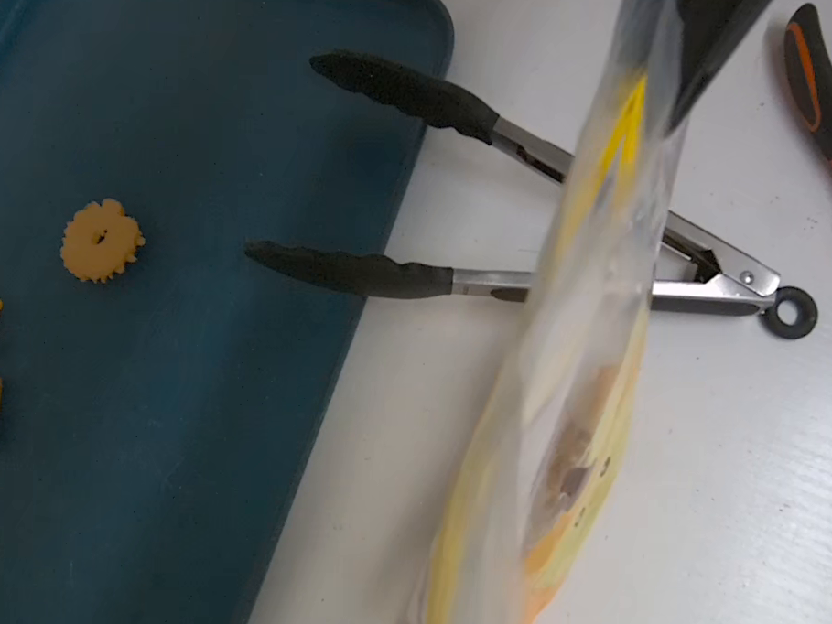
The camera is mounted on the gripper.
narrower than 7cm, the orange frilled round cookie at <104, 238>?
Yes.
